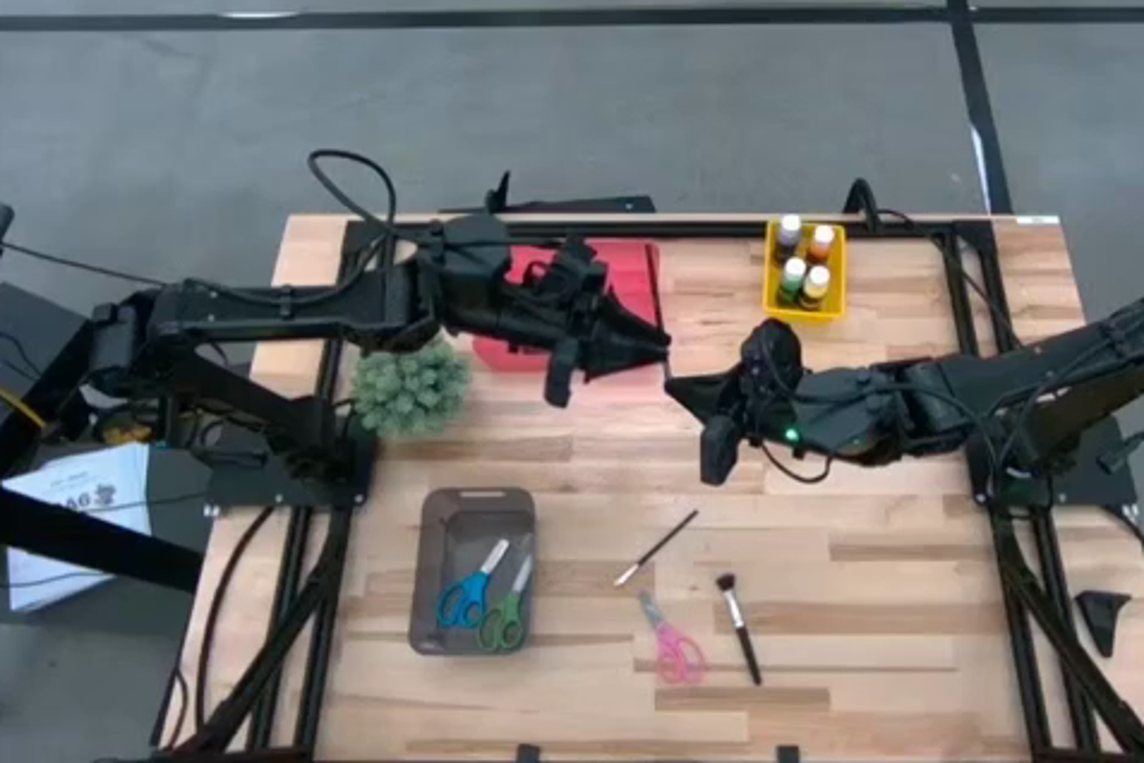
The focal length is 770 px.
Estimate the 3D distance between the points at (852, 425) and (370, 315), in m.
0.420
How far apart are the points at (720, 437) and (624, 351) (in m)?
0.125
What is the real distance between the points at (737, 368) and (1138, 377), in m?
0.385
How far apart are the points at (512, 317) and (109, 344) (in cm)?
35.5
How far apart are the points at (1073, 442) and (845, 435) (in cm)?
45.5
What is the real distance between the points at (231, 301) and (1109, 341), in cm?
74.3
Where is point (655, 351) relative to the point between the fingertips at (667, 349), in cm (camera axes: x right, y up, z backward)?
-1.1, -0.2, 1.9
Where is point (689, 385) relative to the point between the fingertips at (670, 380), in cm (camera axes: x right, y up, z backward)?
1.8, -0.3, 2.4
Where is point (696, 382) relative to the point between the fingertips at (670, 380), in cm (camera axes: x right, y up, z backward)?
2.4, -0.1, 2.3
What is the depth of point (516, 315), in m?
0.687
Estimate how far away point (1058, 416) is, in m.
0.848
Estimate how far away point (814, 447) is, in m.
0.666
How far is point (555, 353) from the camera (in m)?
0.626
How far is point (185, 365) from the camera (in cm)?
73.4
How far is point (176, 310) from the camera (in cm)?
64.5
